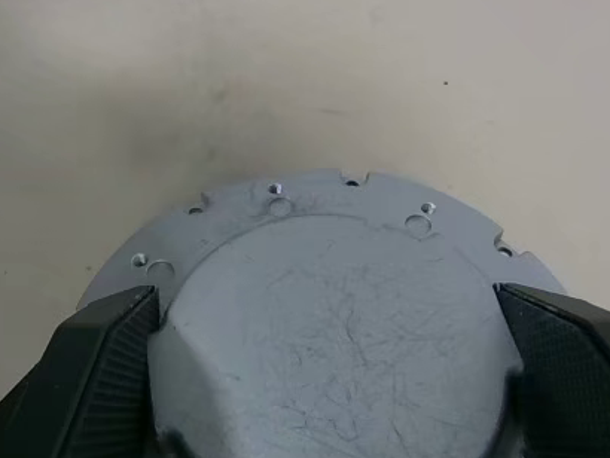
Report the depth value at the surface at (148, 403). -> ~0.086 m
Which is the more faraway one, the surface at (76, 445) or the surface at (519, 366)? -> the surface at (519, 366)
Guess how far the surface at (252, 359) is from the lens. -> ~0.087 m
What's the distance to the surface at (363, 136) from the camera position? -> ~0.170 m
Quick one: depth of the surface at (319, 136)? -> ~0.171 m
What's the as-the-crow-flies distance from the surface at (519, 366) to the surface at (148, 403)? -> ~0.056 m
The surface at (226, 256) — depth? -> ~0.098 m
